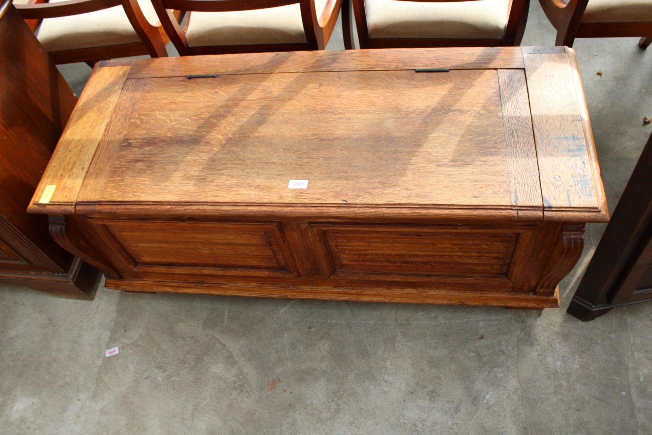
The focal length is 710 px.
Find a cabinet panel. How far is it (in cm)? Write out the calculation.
Position in the image: (418, 249)
Opposite edges: (328, 247), (512, 253)
Size in pixels = √((512 − 328)² + (253 − 247)²) = 184 px
Actual size ≈ 42.9 cm
Depth = focal length × actual size ÷ size in pixels = 710 × 42.9 ÷ 184 = 165.5 cm
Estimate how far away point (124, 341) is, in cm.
193.0
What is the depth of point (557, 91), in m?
1.629
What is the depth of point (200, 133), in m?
1.694
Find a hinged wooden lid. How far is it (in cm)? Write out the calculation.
Position in the image: (331, 134)
Opposite edges: (61, 138), (589, 134)
Size in pixels = √((589 − 61)² + (138 − 134)²) = 528 px
Actual size ≈ 122.0 cm
Depth = focal length × actual size ÷ size in pixels = 710 × 122.0 ÷ 528 = 164.1 cm
